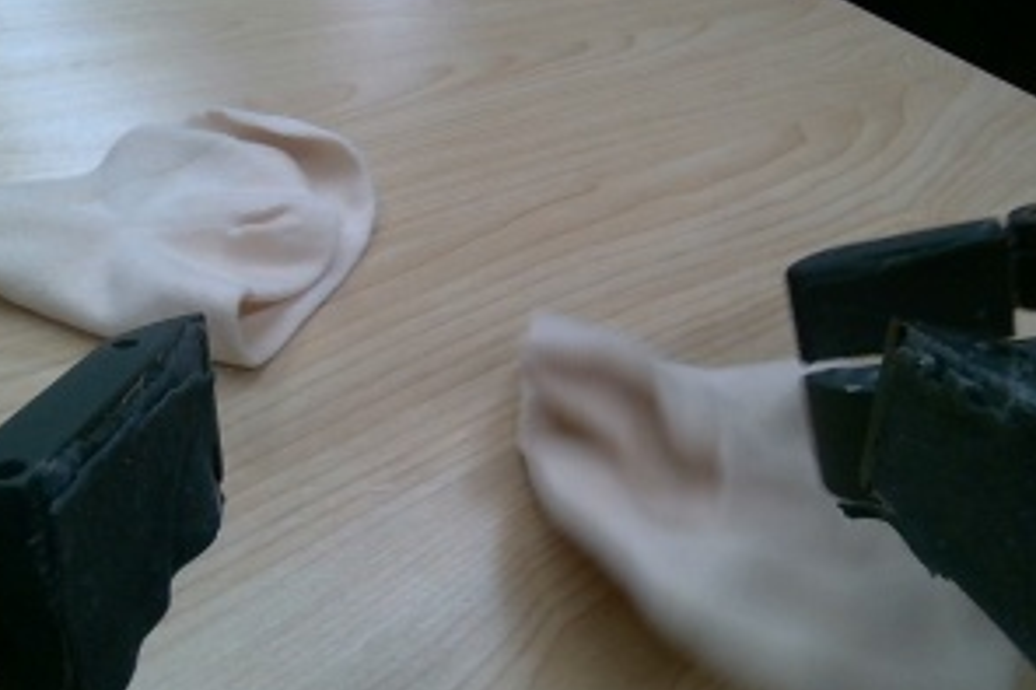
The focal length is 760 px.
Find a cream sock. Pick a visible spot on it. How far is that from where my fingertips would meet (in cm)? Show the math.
Where the fingertips would meet: at (530, 394), depth ≈ 11.4 cm
Cream sock: at (215, 222), depth ≈ 20.6 cm
Forward = object depth - fingertip depth = 20.6 - 11.4 = 9.2 cm
Right of the fingertips ≈ -7.8 cm
Down from the fingertips ≈ -4.0 cm
Straight-line distance = √(forward² + right² + down²) = √(9.2² + (-7.8)² + (-4.0)²) = 12.7 cm
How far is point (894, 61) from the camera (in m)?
0.440
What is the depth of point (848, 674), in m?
0.160
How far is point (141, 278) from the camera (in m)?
0.187
